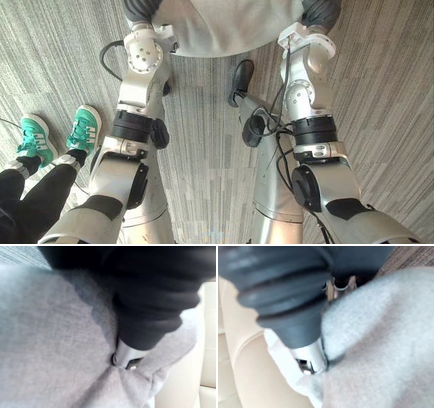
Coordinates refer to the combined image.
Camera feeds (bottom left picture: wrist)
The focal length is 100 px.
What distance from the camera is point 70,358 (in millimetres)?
81

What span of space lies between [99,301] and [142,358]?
72 mm

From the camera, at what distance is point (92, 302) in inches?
3.29

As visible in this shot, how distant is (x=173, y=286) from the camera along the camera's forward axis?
6.2 cm

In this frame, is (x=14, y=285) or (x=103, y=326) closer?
(x=14, y=285)

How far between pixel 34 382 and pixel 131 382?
88mm

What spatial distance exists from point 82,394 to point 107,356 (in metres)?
0.041

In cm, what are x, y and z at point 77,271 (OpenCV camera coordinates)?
(-2.5, -4.4, 7.6)

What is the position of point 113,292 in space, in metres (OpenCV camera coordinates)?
(0.002, -0.026, 0.070)

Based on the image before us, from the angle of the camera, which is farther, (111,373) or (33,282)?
(111,373)

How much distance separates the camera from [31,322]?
0.065 m

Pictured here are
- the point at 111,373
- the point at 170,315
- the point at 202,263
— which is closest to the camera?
the point at 202,263

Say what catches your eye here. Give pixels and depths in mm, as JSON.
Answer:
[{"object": "cushion", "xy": [51, 347], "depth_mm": 72}]

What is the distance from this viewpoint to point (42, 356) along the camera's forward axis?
2.71 inches

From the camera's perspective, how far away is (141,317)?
0.076 meters

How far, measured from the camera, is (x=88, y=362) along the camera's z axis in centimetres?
9.0

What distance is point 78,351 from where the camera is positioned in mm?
83

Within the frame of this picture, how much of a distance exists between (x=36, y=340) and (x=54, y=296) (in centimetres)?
3.2
